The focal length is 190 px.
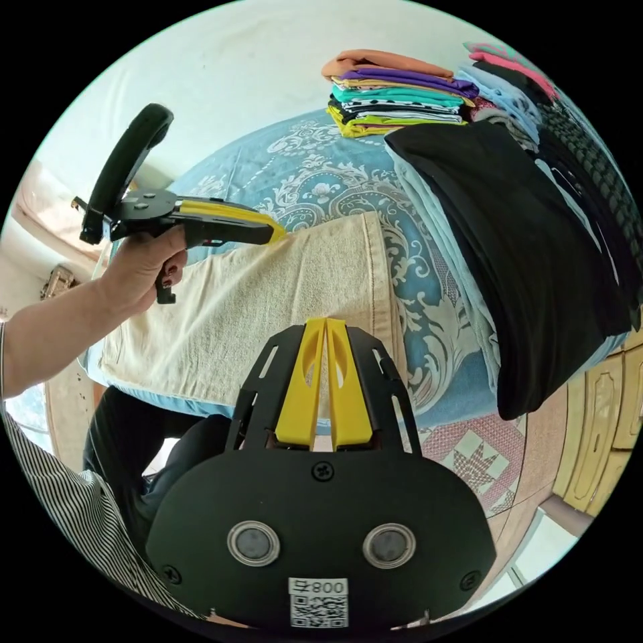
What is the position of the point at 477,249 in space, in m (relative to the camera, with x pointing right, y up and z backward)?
(0.142, 0.071, -0.128)

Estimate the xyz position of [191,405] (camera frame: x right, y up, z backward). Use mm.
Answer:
(-198, -120, -229)

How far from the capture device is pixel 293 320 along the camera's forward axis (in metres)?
0.202

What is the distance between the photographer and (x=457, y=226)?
153 mm

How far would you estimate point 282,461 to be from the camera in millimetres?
46

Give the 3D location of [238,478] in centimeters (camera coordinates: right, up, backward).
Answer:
(-2.4, -4.4, -4.0)

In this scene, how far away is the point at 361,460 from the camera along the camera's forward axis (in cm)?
4.7

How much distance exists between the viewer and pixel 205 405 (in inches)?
8.55

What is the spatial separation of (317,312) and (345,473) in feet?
0.538

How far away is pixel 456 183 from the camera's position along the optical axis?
12.0 centimetres

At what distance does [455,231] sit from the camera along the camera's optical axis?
0.521 ft

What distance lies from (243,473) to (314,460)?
2.2cm

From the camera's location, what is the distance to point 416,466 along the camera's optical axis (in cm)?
4.3

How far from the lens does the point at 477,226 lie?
0.361 feet

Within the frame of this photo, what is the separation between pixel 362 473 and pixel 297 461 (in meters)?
0.020
